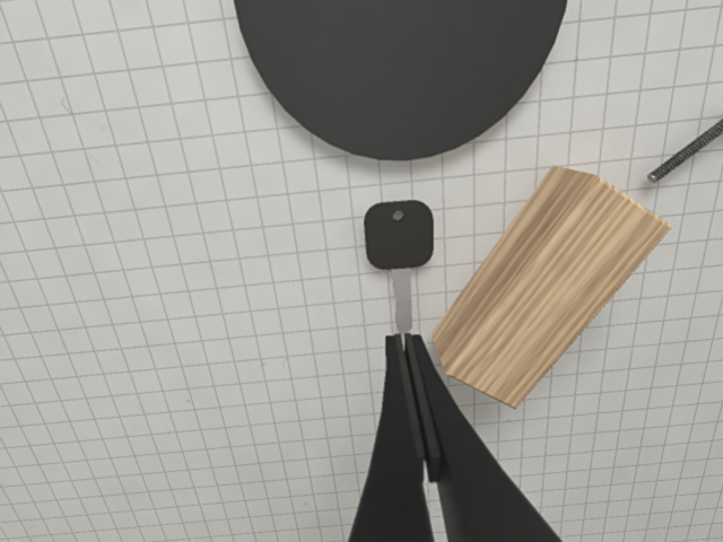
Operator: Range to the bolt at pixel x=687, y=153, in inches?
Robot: 5 inches.
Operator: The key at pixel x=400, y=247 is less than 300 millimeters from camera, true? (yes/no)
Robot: yes
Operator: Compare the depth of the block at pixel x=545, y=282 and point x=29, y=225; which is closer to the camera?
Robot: It's the block at pixel x=545, y=282.
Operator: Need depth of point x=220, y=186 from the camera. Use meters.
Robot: It's 0.14 meters away.
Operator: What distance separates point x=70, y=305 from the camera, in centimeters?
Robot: 16 centimeters.
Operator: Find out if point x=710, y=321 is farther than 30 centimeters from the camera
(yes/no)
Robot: no
